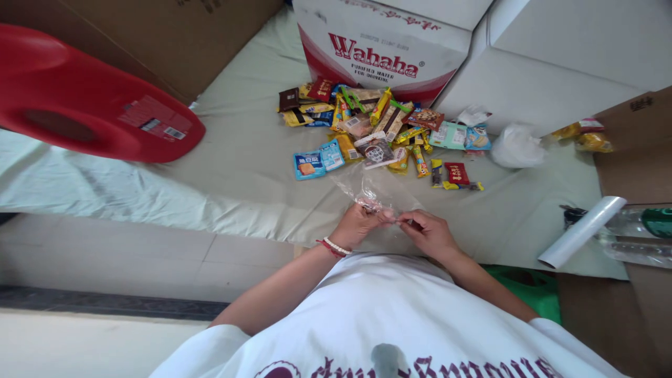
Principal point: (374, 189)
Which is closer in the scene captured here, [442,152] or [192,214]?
[192,214]

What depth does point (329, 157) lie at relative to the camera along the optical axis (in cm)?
39.0

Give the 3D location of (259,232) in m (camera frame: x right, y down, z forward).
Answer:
(-0.237, 0.117, 0.341)

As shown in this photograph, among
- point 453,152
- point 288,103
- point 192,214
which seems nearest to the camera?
point 192,214

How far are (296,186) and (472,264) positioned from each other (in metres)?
0.397

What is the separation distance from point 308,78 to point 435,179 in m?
0.511

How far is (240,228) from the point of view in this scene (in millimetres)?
343

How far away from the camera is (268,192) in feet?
1.192

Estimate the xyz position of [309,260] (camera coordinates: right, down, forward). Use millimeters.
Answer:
(-104, 150, 264)

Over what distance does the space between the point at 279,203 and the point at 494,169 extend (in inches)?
22.52

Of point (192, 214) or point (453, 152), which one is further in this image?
point (453, 152)

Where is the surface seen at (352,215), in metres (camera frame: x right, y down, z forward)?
(-0.041, 0.064, 0.310)

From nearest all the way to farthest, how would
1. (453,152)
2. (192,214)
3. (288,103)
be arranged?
(192,214)
(288,103)
(453,152)

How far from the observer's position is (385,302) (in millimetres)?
202

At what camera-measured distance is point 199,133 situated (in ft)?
1.206

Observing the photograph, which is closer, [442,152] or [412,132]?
[412,132]

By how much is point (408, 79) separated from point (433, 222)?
0.424m

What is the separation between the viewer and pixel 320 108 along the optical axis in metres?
0.402

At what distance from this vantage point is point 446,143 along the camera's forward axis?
43.6 cm

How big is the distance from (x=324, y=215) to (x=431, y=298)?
26.9 cm

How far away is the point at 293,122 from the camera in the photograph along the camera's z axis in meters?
0.398

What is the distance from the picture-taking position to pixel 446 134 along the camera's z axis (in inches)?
16.89

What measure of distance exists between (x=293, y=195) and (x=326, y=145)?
0.565 ft
